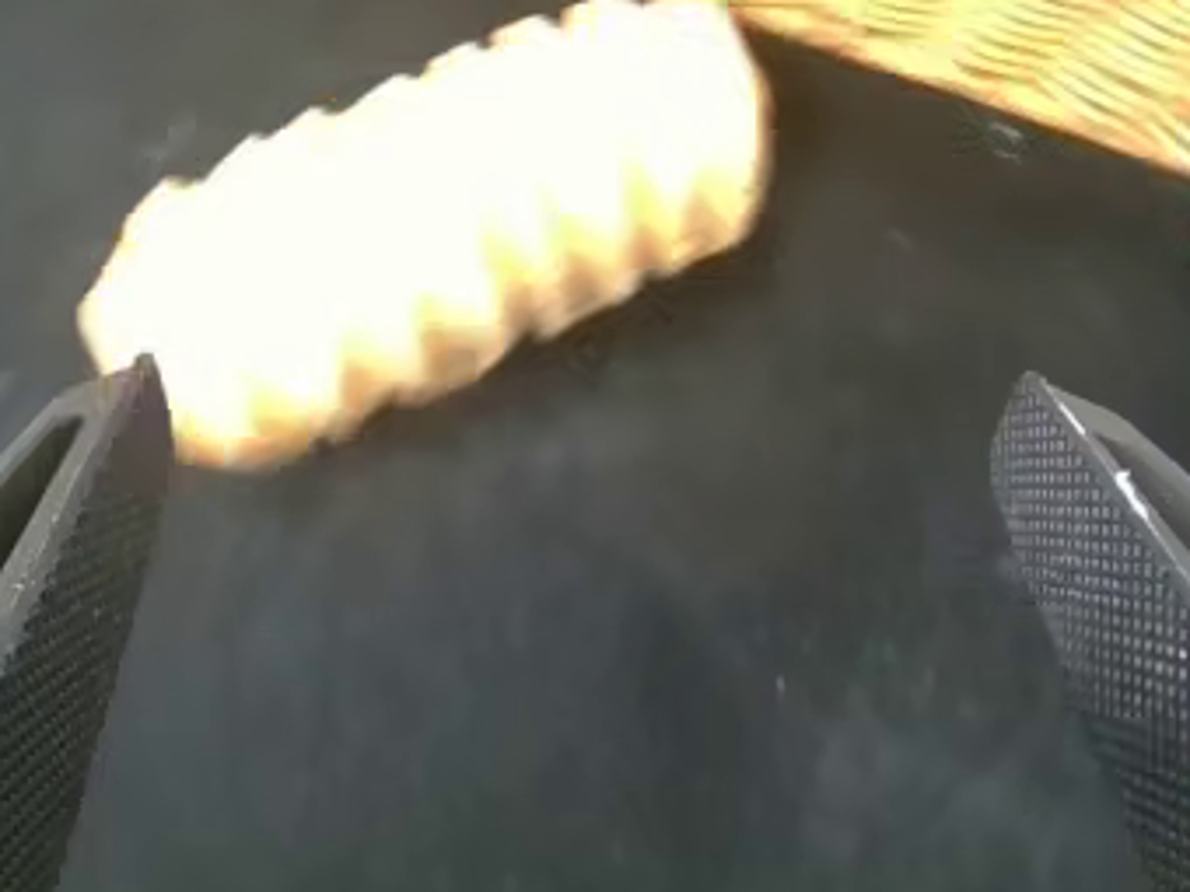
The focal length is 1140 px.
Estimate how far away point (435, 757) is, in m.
0.24
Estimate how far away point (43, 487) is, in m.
0.11
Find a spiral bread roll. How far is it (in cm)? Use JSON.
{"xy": [414, 229], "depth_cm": 22.2}
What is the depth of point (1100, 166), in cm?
24.7
